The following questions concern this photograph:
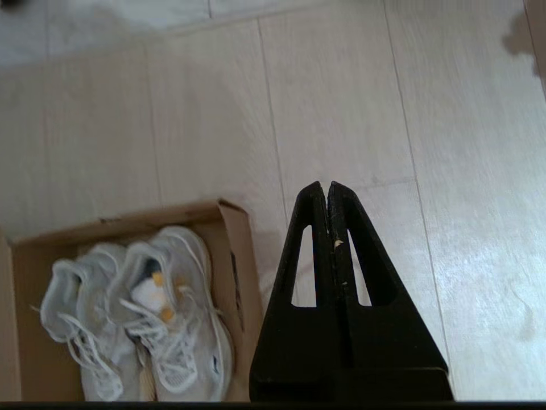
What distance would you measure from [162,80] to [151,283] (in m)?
0.358

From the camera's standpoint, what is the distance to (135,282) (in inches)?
19.28

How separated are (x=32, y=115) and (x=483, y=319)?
32.18 inches

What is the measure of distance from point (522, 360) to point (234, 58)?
2.063 ft

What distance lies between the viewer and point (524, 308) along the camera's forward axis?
0.474 meters

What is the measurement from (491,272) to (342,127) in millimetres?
302

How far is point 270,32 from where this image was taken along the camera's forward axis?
0.615m

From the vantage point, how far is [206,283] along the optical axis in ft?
1.709

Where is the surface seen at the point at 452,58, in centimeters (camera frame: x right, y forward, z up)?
(27.3, 53.7, 22.2)

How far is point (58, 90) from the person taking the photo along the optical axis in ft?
2.223

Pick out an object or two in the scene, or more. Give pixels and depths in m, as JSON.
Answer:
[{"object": "box", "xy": [236, 256], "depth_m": 0.477}]

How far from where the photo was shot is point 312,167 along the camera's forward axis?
1.854ft

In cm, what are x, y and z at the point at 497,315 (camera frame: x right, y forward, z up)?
(31.0, 48.1, -15.2)

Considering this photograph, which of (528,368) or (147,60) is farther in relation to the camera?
(147,60)

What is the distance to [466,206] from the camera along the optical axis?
1.656 ft

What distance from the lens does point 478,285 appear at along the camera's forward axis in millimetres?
491
